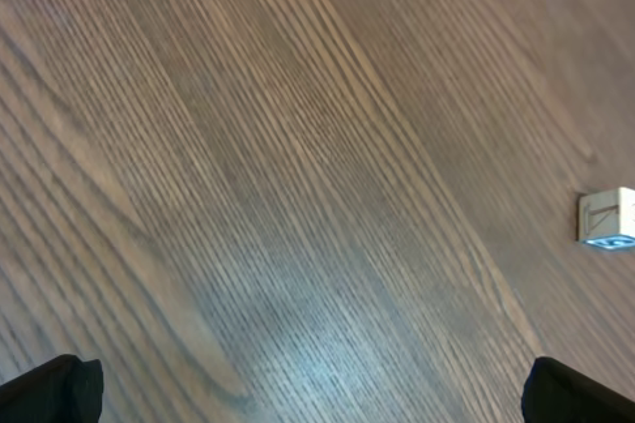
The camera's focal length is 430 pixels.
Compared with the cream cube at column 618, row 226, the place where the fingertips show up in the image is lower.
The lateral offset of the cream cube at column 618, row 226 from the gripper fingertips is 19.3cm to the right.
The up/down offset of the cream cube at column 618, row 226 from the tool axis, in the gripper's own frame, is 3.6cm down.
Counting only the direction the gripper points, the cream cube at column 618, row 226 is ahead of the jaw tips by 15.8cm.
